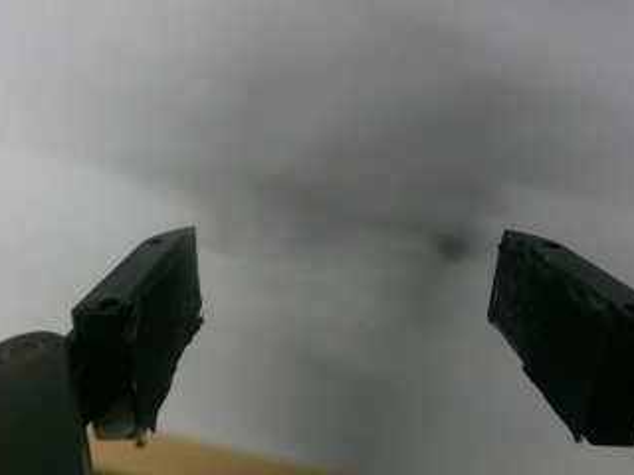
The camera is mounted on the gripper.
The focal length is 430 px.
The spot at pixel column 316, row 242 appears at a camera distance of 12 cm.
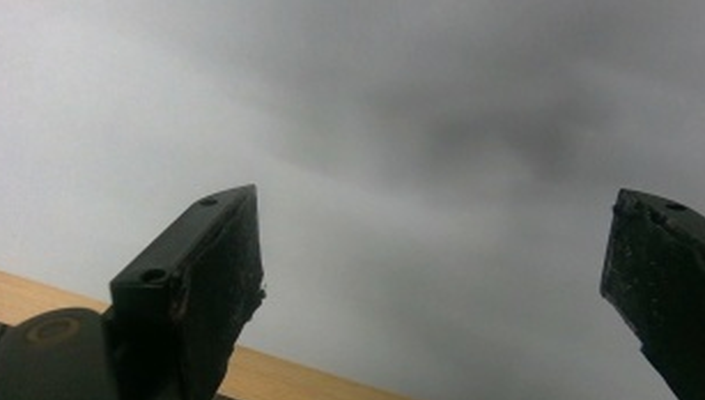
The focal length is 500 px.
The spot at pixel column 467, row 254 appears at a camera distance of 14 cm.
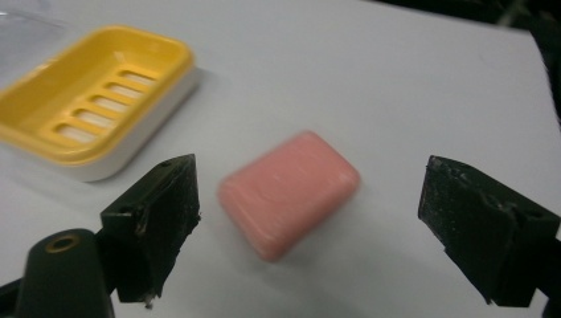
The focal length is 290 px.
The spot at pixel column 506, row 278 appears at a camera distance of 6 cm.
